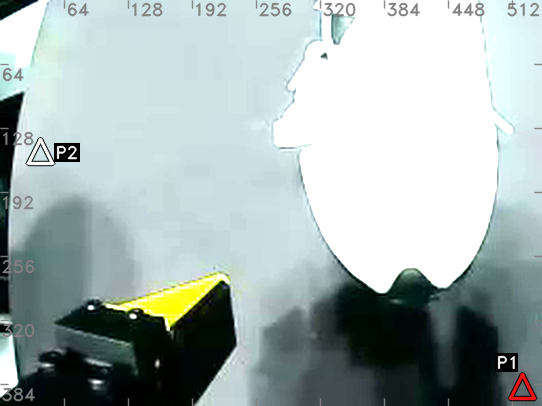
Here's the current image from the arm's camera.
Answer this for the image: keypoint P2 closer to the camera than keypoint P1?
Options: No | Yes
No
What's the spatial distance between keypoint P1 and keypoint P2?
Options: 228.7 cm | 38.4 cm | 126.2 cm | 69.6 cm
38.4 cm
